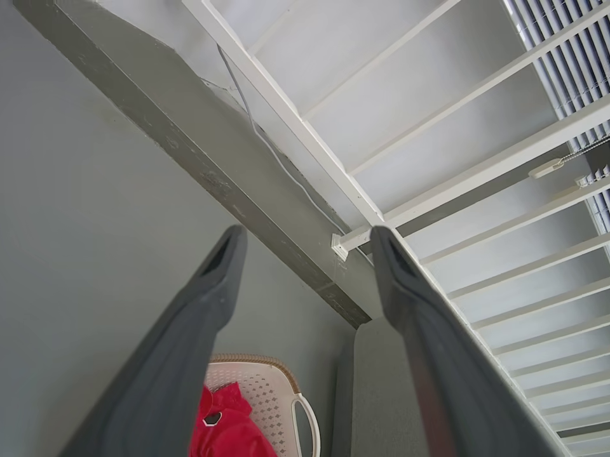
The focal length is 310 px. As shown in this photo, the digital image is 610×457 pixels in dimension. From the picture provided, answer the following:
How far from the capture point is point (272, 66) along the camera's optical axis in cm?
90.4

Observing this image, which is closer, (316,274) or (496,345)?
(316,274)

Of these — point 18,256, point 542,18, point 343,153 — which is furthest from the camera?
point 343,153

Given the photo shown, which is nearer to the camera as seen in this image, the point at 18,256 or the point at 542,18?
the point at 18,256

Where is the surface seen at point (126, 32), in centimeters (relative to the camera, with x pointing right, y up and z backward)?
(-40.8, 45.0, -66.9)

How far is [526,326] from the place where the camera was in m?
1.142

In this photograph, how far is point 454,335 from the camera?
0.229ft

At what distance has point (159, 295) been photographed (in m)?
0.538

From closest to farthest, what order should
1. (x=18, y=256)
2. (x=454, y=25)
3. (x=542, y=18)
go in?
(x=18, y=256) < (x=542, y=18) < (x=454, y=25)

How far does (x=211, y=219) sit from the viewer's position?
72.3 centimetres

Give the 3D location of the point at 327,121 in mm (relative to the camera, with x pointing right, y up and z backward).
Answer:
(73, 346, -991)

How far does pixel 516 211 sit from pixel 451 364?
119.3 centimetres

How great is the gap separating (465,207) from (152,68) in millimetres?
1007

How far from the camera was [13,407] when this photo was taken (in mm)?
334

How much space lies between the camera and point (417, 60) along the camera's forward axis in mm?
857

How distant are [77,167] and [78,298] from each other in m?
0.234

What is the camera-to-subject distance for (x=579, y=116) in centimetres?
67.4

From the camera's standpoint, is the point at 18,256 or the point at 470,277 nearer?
the point at 18,256

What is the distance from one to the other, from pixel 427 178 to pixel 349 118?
1.130 feet

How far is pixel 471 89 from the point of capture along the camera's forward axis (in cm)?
67.2

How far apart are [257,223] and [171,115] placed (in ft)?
1.043

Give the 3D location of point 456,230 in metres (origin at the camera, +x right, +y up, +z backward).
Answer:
(0.543, -0.007, -1.124)

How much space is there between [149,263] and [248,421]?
0.316 m
